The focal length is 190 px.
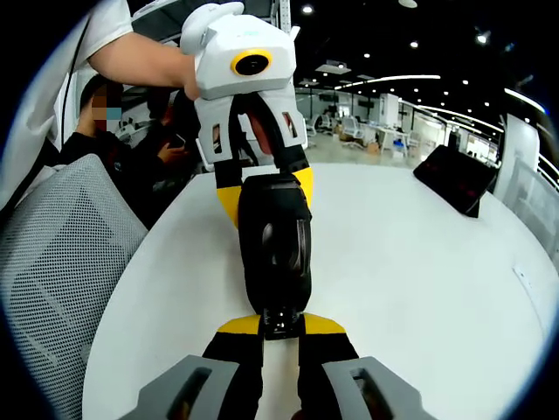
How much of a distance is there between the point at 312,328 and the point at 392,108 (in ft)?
19.064

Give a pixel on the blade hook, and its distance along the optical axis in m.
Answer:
(281, 320), 0.114 m

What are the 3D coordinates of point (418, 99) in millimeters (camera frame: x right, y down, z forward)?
(4082, -3670, 3467)

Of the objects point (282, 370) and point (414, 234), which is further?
point (414, 234)

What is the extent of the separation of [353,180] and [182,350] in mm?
397

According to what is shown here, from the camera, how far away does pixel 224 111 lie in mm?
131

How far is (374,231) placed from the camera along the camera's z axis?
21.9 cm

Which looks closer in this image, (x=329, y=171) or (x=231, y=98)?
(x=231, y=98)

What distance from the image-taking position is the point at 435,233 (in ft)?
0.675

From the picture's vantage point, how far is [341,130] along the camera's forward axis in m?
4.012

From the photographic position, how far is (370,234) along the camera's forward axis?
0.707ft

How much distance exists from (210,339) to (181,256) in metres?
0.110

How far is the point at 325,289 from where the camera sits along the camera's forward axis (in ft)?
0.505

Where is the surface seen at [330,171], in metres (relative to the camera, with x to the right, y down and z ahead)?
(0.112, -0.116, 0.410)

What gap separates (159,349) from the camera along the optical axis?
0.097m

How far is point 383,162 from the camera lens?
2951mm

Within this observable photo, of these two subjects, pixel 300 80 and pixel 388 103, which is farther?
pixel 300 80

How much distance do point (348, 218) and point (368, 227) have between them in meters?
0.033
